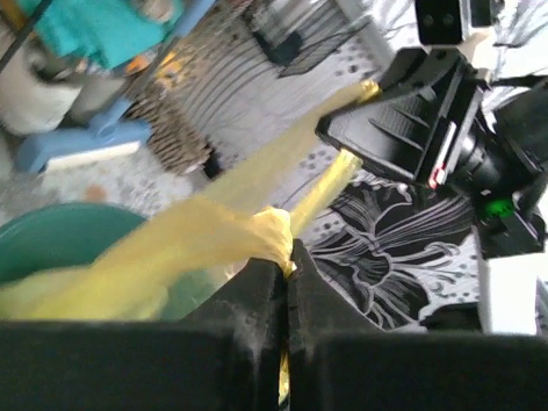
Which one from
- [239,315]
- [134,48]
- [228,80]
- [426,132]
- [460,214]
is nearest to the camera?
[239,315]

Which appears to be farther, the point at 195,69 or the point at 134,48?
the point at 195,69

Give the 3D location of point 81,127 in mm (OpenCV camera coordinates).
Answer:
(-301, -123, 713)

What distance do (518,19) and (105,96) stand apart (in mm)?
662

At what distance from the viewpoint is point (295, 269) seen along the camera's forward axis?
0.363 feet

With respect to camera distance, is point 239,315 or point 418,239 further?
point 418,239

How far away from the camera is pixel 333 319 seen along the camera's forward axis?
8.0cm

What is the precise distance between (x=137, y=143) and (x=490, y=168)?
649mm

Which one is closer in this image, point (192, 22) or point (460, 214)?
point (192, 22)

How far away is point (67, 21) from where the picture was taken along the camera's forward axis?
0.522m

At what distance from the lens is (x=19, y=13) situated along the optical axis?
51.8 centimetres

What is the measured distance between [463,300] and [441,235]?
0.142 metres

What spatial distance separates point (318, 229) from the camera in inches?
38.83

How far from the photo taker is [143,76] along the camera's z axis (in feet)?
2.203

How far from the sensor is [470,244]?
843 millimetres

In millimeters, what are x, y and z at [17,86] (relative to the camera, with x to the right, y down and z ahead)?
(-342, -160, 606)

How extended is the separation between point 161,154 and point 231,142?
18.5cm

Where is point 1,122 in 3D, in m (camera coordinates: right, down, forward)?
(-0.403, -0.123, 0.672)

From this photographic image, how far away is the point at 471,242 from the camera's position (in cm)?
84.1

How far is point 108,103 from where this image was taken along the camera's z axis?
703 mm

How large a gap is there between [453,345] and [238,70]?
0.971 metres

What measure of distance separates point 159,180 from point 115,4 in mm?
370

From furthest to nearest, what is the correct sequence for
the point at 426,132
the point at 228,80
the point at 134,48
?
the point at 228,80 > the point at 134,48 > the point at 426,132
